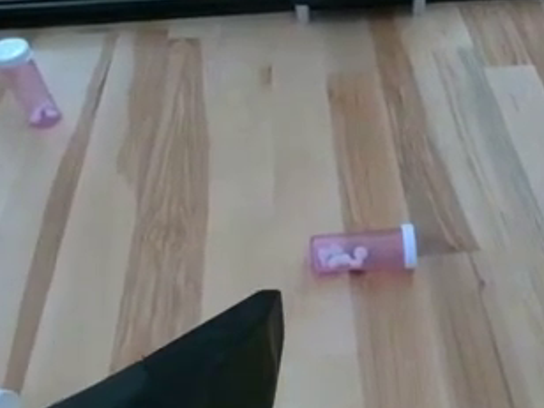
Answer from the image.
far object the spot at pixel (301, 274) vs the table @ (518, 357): the spot at pixel (301, 274)
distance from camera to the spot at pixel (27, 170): 0.450 m
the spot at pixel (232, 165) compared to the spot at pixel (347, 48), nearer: the spot at pixel (232, 165)
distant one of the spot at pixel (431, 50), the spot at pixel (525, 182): the spot at pixel (431, 50)
